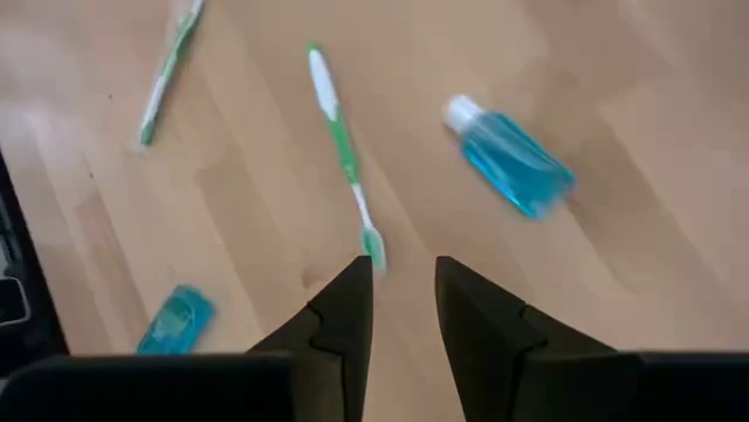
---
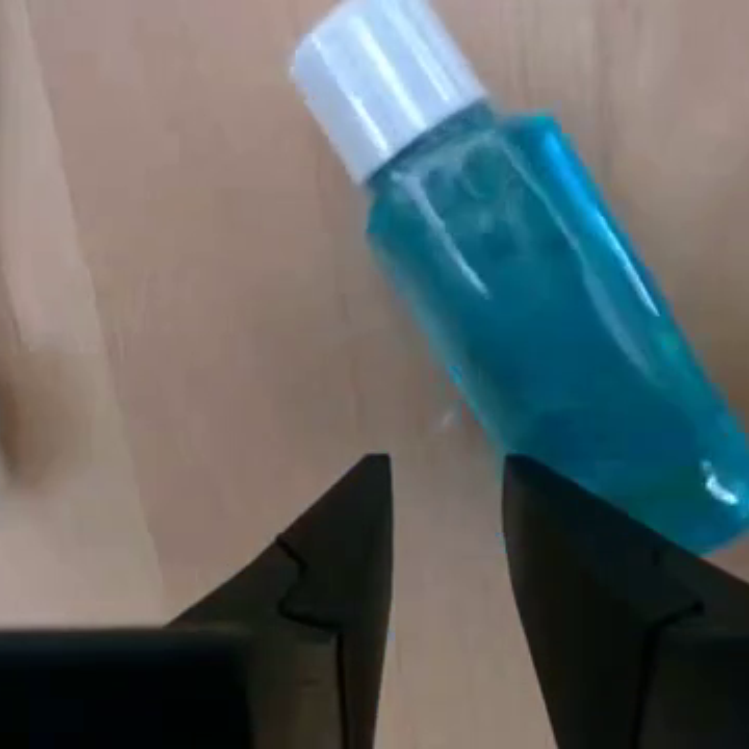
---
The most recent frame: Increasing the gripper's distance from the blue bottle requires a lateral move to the left.
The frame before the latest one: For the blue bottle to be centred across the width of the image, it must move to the left.
